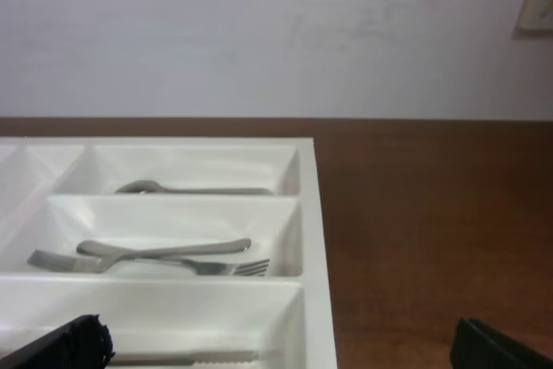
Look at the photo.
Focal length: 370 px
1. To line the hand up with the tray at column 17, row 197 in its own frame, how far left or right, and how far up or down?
286 mm to the left, 90 mm down
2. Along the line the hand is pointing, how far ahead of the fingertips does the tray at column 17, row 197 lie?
290 mm
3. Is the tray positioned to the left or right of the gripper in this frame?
left
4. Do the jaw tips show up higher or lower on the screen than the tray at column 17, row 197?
lower
